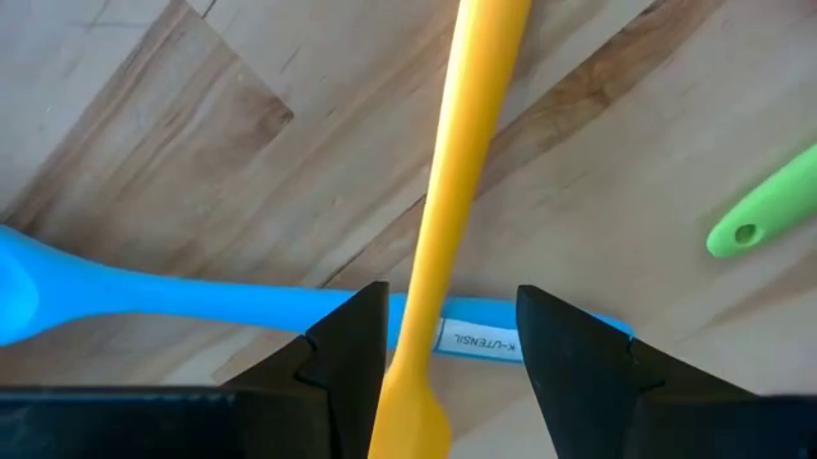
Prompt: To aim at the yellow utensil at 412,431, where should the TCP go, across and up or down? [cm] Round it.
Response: Left: 1 cm, down: 5 cm.

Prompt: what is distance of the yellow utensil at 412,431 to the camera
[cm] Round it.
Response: 13 cm.

